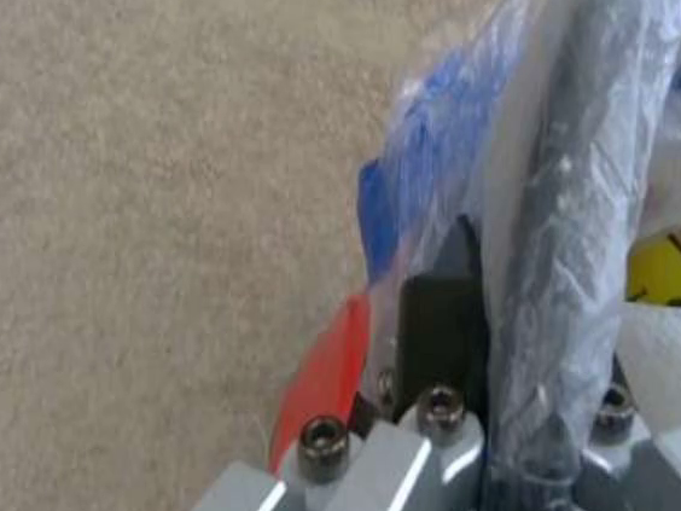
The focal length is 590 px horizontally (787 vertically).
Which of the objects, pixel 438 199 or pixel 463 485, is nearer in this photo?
pixel 463 485

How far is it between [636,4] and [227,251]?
0.309 meters

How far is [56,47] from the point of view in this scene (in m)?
0.388

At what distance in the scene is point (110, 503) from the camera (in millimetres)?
319

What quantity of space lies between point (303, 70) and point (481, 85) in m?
0.311

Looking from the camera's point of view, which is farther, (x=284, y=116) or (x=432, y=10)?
(x=432, y=10)

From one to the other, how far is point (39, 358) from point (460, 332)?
0.937 feet

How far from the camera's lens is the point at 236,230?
0.381 m

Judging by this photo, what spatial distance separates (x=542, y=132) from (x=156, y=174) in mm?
320

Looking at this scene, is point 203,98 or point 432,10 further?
point 432,10

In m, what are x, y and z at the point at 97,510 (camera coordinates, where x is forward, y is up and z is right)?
(0.317, -0.096, -0.120)

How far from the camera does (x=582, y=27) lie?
9.1 cm

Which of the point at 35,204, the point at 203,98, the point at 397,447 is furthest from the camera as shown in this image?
the point at 203,98

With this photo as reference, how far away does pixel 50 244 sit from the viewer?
1.151ft

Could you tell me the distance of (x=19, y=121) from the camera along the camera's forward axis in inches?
14.47

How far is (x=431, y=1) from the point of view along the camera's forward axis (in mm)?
488

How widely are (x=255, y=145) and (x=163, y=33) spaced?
8.2 cm

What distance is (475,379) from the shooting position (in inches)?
4.15

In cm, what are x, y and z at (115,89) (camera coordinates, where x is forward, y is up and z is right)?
(38.9, 7.7, -13.6)

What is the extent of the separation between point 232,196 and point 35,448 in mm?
148

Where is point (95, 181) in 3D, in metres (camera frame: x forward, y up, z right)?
(0.368, 0.032, -0.140)

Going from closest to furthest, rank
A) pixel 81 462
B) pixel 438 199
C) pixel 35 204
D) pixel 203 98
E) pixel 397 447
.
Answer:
pixel 397 447, pixel 438 199, pixel 81 462, pixel 35 204, pixel 203 98

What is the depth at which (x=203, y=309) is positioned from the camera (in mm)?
361
